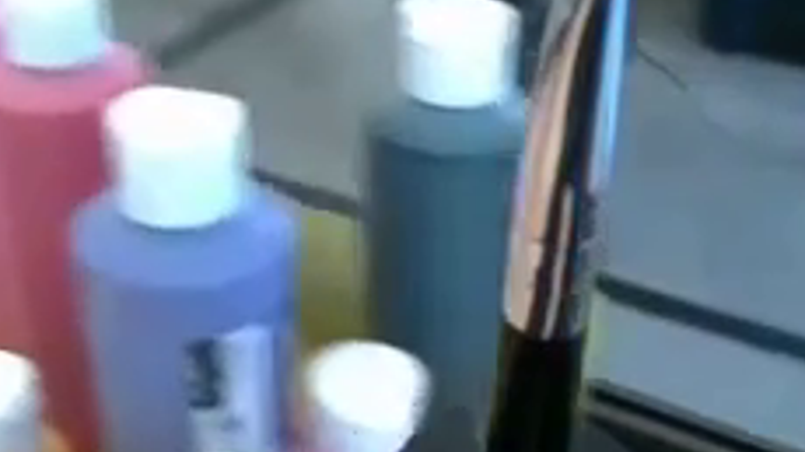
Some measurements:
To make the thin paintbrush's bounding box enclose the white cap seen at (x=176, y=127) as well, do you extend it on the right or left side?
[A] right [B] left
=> B
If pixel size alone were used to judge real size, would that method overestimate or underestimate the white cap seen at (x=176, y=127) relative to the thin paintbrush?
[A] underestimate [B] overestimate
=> A
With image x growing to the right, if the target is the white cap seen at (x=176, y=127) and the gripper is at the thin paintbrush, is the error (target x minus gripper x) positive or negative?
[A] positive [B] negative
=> B
